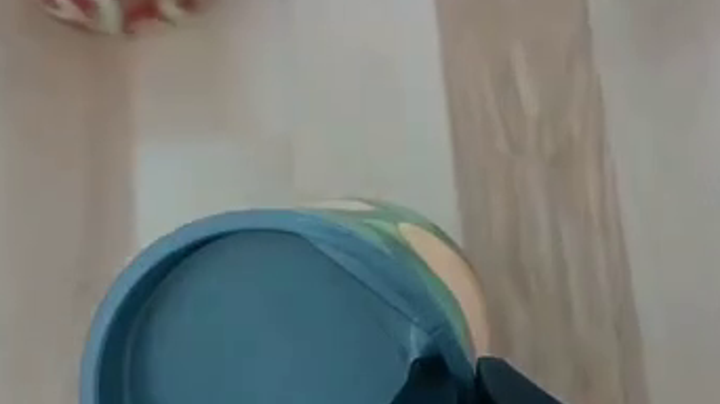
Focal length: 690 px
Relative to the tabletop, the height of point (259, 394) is 2 inches.
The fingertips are 3 inches off the tabletop.
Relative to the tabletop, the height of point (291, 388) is 2 inches.
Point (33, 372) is 0 inches above the tabletop.
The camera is 7 inches above the tabletop.
